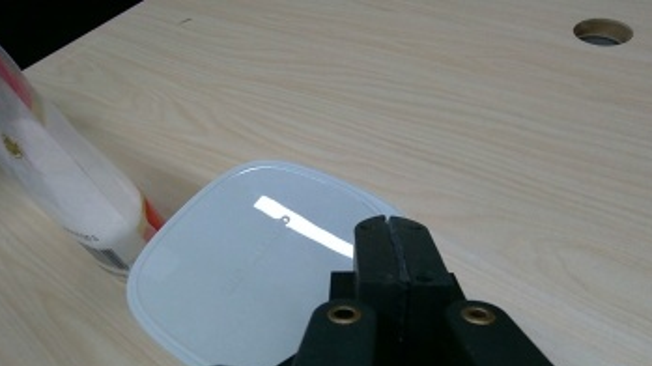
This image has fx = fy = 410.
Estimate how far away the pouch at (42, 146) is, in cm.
18.9
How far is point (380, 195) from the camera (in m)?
0.288
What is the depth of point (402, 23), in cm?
42.6
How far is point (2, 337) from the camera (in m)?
0.253
